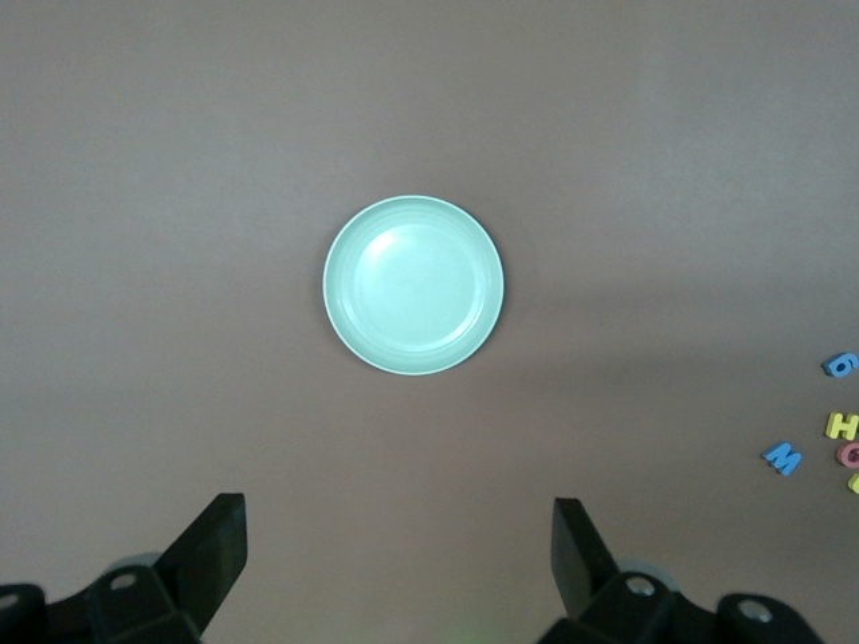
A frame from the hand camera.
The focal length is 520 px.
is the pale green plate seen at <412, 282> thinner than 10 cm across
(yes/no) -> no
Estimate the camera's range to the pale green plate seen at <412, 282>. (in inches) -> 23 in.
